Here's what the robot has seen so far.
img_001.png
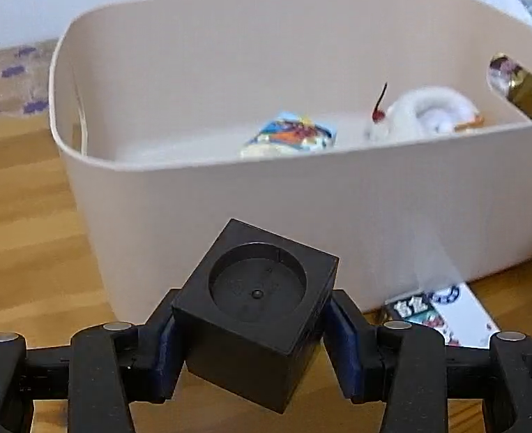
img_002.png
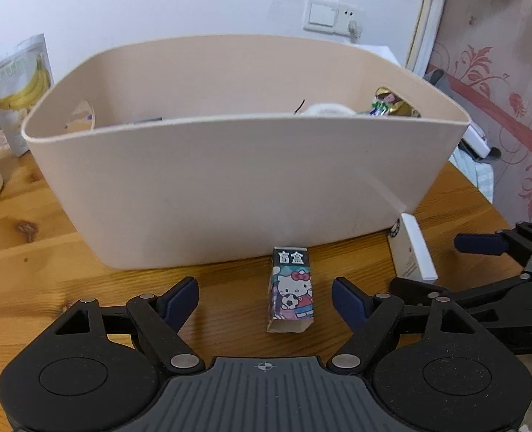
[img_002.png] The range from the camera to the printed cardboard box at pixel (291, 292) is 15.4 cm.
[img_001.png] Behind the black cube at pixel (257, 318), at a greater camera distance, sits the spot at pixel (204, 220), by 6.4 cm.
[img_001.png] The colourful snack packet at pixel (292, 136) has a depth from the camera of 35.5 cm.
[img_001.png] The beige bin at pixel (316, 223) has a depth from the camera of 19.8 cm.
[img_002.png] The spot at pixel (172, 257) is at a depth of 16.3 cm.
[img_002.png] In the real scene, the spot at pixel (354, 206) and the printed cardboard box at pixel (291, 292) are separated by 6.6 cm, point to point.
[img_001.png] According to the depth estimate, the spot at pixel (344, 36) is 36.5 cm from the camera.
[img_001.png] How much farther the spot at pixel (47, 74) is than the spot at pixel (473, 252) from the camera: 23.8 cm.
